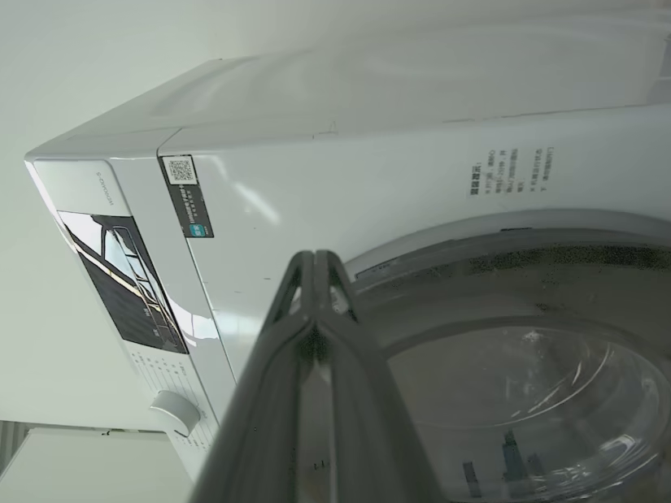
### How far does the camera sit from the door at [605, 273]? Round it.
25 cm

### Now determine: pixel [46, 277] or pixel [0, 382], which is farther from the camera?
pixel [0, 382]

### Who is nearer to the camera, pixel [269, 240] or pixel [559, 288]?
pixel [559, 288]

